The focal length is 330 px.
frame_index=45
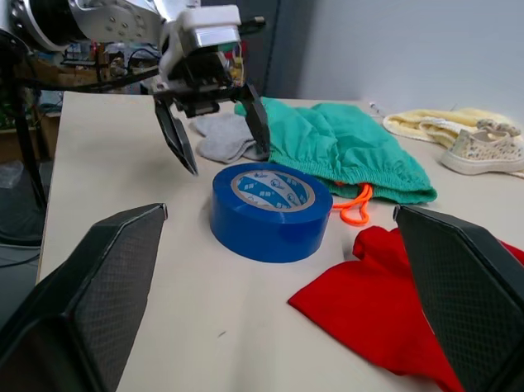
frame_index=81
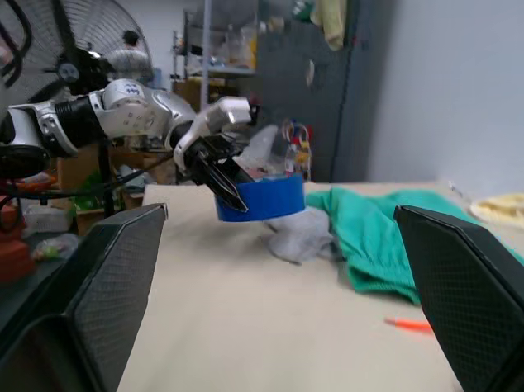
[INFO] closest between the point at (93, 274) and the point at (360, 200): point at (93, 274)
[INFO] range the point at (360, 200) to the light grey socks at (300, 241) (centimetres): 13.1
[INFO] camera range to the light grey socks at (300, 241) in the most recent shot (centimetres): 45.5
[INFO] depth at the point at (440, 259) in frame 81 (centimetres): 7.7
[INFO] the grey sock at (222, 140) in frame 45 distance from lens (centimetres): 49.4
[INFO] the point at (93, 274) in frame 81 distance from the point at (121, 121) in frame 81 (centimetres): 36.7
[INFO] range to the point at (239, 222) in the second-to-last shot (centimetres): 27.1
